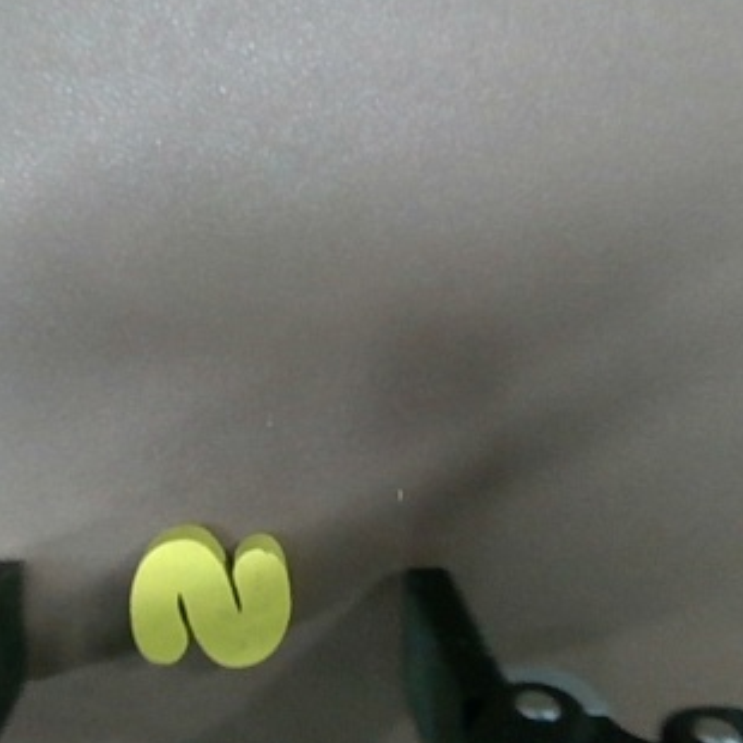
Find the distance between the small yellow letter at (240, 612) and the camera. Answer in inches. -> About 5.8 in
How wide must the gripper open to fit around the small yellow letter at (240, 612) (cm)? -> About 2.5 cm
